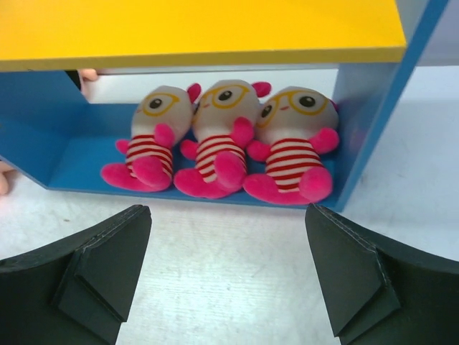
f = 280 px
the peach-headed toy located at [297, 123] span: 6.7 inches
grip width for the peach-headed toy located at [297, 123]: 4.2 inches
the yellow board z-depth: 9.9 inches
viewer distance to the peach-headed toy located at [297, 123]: 15.2 inches
